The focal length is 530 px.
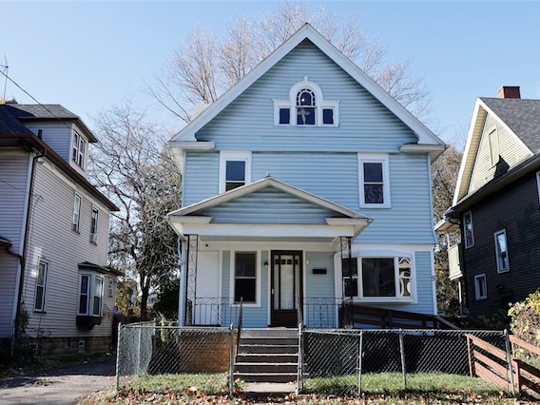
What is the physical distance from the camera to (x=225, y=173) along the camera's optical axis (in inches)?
632

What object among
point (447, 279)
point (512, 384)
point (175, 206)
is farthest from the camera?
point (447, 279)

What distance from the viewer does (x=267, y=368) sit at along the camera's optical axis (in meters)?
11.0

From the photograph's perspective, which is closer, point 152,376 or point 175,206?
point 152,376

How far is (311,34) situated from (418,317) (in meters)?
9.18

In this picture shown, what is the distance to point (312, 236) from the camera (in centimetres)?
1327

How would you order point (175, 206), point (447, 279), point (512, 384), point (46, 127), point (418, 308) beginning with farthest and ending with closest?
point (447, 279)
point (175, 206)
point (46, 127)
point (418, 308)
point (512, 384)

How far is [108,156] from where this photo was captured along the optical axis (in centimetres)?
2780

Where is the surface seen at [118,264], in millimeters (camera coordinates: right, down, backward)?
(-8208, 3370, -28687)

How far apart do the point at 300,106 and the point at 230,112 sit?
2.21 m

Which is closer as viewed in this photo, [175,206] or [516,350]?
[516,350]

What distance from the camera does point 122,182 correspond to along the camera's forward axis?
2792 cm

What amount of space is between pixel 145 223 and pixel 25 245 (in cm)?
1110

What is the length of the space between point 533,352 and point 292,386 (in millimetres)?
4511

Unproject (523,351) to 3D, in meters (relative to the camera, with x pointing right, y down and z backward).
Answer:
(5.00, 2.94, -10.44)

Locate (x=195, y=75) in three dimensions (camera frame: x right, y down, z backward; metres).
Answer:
(-4.21, -7.16, -29.87)

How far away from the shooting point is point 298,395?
9.27 m

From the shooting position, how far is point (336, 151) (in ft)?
53.5

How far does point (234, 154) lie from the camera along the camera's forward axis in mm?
16158

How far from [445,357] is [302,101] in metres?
8.63

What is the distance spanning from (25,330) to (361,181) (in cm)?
1096

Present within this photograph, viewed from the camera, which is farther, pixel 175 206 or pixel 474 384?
pixel 175 206

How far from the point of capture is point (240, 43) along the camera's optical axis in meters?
29.6
